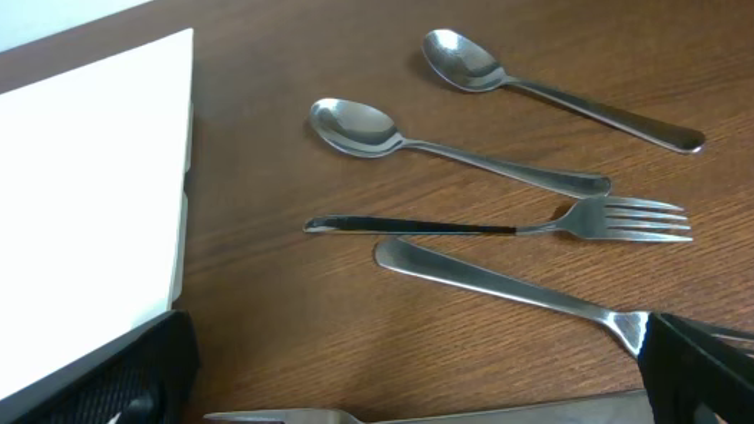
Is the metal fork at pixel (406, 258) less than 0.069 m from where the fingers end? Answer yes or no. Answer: No.
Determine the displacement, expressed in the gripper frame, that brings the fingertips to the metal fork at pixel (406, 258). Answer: 0.004 m left, 0.078 m down, 0.133 m forward.
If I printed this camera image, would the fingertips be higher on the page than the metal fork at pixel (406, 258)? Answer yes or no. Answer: No.
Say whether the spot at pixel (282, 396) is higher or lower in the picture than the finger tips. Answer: Lower.
